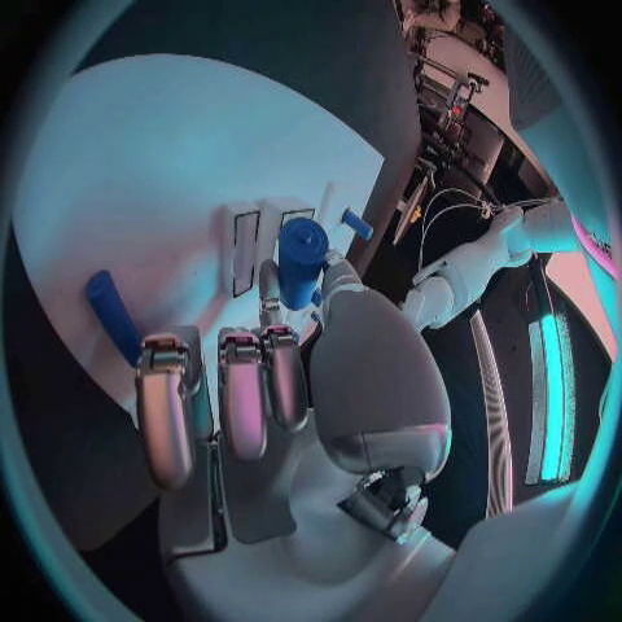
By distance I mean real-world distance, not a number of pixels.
The straight-line distance between the point at (250,210) and the point at (267,196) is 2.6 centimetres.
The distance from the point at (430,174) to the point at (222,296) is 151.1 centimetres.
The distance from the camera to the point at (222,296) comes out to 13.1 centimetres.
